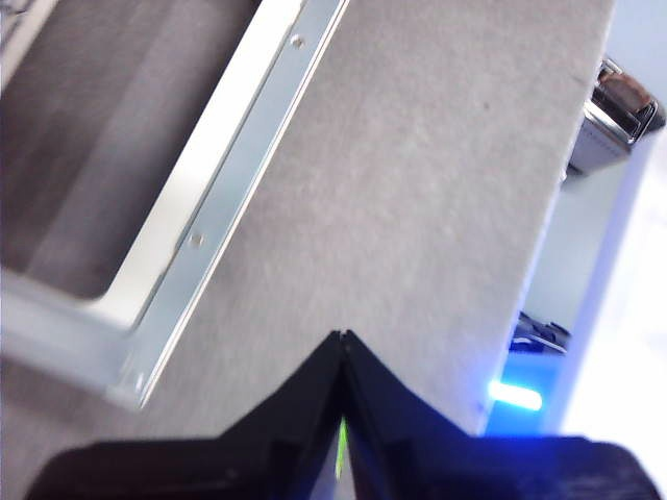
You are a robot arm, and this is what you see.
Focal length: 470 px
Operator: Relative to the camera, is point column 152, row 243 farther off than point column 231, row 356? (Y/N)
Robot: N.
Operator: the depth at point column 30, row 276 in cm? Round it.
Robot: About 26 centimeters.
Operator: Work out how far point column 231, row 356 is from point column 608, row 358. I need it in cm. Round it.
Robot: About 26 centimeters.
